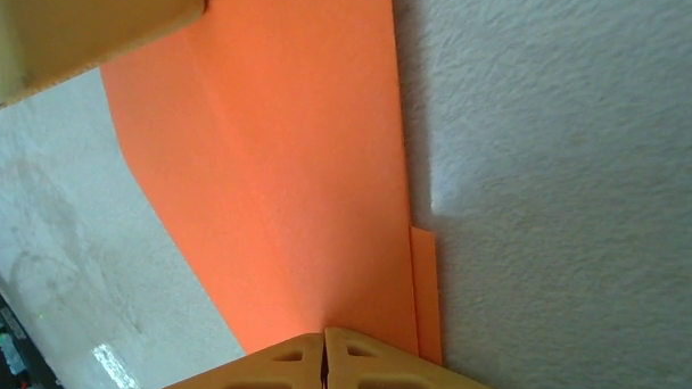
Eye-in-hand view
The gap from the gripper tips to the orange paper at (257,117) is around 5.0 cm.
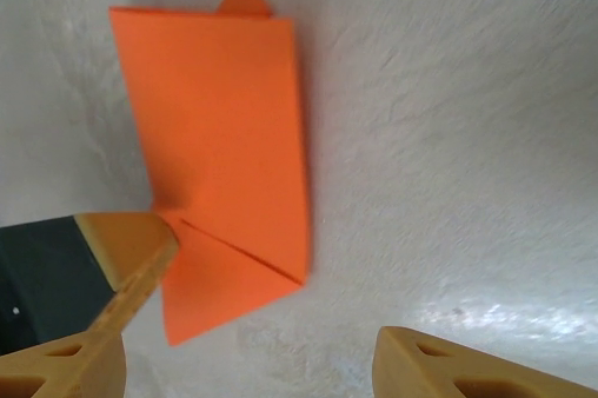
The gap from the gripper tips to the orange paper at (211,78) is around 10.8 cm.
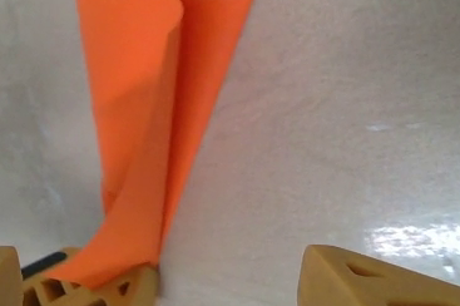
The gap from the gripper tips to the orange paper at (158,47) is around 8.5 cm.
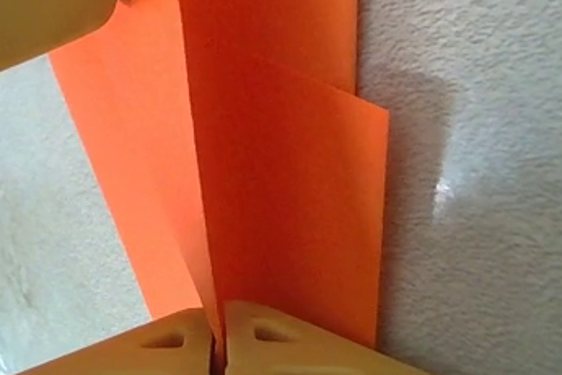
The gap from the gripper tips to the orange paper at (233,147) is around 3.2 cm.
